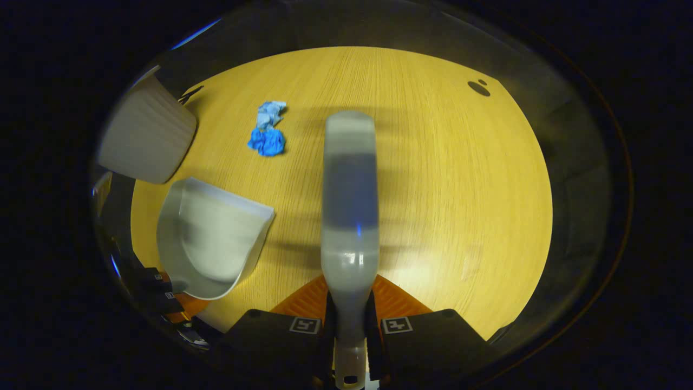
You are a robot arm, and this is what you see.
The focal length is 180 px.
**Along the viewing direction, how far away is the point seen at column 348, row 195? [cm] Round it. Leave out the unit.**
11

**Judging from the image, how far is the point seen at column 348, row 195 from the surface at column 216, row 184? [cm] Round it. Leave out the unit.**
22

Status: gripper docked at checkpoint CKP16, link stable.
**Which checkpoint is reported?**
Checkpoint CKP16.

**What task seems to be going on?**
The gripper seems to be sweeping crumpled scraps into a dustpan.

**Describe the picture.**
A fisheye view of a wooden table shows a gripper holding a pale, long-handled object, with a light dustpan, a light bin-like container and crumpled blue pieces nearby.

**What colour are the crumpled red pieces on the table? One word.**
Blue.

